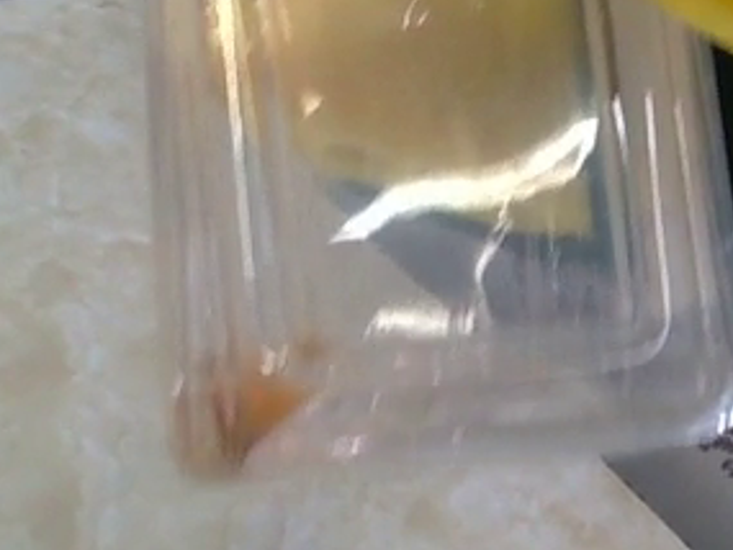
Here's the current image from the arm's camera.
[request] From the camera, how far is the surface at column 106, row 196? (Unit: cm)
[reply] Its depth is about 63.3cm.
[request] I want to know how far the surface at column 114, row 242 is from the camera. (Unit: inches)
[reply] Estimated at 24.1in.
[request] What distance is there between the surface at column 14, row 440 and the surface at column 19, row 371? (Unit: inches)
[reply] About 1.6in.
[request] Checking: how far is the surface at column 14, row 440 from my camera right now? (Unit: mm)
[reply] About 496mm.
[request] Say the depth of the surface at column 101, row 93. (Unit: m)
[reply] 0.694m, roughly.
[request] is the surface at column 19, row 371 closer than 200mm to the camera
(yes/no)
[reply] no
